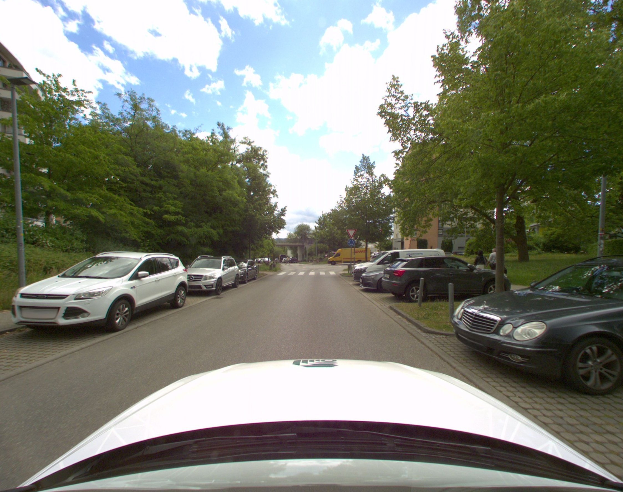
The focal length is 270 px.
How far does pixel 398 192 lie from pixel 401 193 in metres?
0.12

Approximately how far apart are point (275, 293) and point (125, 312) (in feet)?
21.1

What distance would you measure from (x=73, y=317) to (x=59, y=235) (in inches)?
324

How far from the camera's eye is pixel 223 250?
26087 millimetres

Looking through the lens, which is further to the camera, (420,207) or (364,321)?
(420,207)

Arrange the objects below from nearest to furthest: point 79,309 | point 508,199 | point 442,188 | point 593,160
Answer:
point 79,309 < point 593,160 < point 442,188 < point 508,199

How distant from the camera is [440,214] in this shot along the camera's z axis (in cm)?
2837

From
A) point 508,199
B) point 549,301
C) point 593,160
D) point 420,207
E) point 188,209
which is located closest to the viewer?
point 549,301

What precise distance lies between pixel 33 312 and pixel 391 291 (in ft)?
28.9

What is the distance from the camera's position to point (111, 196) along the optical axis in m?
13.1

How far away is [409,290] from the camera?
28.0 ft

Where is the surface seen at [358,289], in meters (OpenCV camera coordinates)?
(2.21, 2.03, 12.62)

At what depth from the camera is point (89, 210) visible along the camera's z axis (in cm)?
1186

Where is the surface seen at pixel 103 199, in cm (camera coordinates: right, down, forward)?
(-1012, -219, 1316)

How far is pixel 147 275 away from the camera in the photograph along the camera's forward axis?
6.52 m

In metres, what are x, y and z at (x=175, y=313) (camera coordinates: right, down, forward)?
(-3.99, 1.95, 7.77)

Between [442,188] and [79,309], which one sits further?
[442,188]

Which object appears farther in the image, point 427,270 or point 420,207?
point 420,207

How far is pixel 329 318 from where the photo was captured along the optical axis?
267 inches

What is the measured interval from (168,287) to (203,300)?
2491 mm

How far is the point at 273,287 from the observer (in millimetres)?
14369

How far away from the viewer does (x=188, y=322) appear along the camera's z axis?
6753 mm

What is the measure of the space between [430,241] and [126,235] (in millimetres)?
54488
